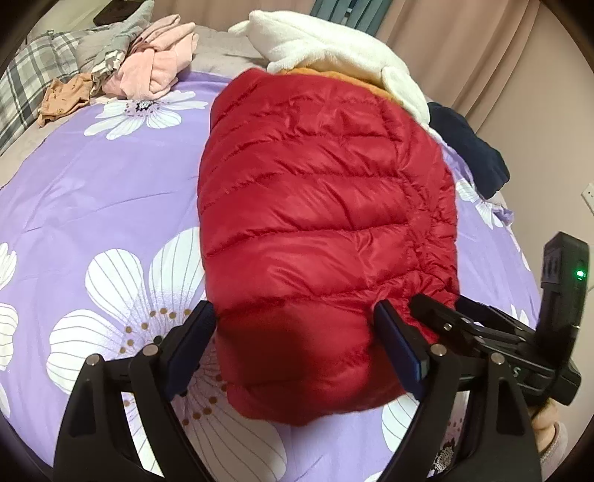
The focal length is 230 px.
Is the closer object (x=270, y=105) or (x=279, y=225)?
(x=279, y=225)

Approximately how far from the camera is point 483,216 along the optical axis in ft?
1.56

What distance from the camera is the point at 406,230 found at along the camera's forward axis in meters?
0.14

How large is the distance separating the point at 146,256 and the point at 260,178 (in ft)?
0.45

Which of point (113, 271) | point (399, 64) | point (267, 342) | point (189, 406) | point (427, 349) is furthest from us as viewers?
point (399, 64)

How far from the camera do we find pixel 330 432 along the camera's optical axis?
134 millimetres

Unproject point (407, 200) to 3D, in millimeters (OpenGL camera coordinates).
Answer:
(73, 29, -137)

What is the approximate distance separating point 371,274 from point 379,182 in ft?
0.18

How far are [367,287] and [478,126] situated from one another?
1.74 metres

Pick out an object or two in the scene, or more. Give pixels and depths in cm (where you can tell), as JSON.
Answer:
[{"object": "bed", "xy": [111, 192], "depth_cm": 19.7}, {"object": "pink garment", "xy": [156, 70]}, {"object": "navy garment", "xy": [468, 148], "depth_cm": 47.0}, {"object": "folded red puffer jacket", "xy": [320, 222], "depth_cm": 11.1}, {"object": "white fleece", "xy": [334, 48]}, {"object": "checked cloth", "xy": [26, 74]}]

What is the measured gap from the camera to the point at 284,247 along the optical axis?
0.10 m

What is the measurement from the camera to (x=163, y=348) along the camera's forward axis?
68 mm

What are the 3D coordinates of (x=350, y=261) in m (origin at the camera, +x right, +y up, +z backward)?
(0.026, -0.008, -0.111)

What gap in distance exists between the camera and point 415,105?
46.7 centimetres

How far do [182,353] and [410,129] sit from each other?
0.20 meters

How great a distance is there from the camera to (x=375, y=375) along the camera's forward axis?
0.291 ft

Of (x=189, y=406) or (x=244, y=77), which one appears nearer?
(x=189, y=406)

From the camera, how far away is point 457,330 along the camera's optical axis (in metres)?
0.11
